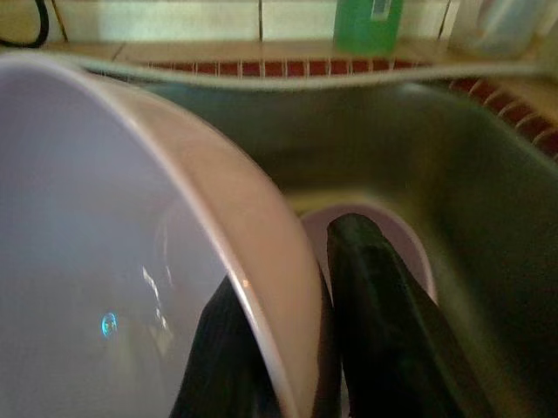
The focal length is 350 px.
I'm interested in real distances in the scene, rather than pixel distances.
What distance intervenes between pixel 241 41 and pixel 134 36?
0.104 meters

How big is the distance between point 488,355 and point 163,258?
24.4cm

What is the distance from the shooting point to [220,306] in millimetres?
62

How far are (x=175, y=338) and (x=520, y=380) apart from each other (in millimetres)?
231

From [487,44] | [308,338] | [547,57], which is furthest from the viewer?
[487,44]

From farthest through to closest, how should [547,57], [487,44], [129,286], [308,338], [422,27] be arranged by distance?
[422,27]
[487,44]
[547,57]
[129,286]
[308,338]

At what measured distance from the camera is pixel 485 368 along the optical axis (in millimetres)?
248

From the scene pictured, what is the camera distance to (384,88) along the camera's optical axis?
298 millimetres

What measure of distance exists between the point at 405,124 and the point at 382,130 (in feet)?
0.068

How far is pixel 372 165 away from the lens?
1.113ft

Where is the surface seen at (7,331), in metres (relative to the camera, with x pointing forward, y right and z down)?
(0.123, -0.096, 0.045)

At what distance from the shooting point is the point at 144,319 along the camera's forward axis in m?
0.135

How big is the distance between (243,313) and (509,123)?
0.888ft

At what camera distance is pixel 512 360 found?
0.238 m

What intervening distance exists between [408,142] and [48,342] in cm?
29.9

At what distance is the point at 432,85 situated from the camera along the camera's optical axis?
0.980 ft

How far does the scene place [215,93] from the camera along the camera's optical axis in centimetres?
28.8

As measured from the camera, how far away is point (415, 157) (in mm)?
323

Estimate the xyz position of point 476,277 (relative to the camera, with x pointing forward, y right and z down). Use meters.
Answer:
(0.277, 0.158, 0.058)

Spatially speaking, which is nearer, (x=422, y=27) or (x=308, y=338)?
(x=308, y=338)

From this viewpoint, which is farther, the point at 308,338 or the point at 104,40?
the point at 104,40

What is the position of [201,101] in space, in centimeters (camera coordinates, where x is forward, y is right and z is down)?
(29.1, -6.4, -8.6)

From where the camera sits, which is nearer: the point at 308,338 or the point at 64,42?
the point at 308,338
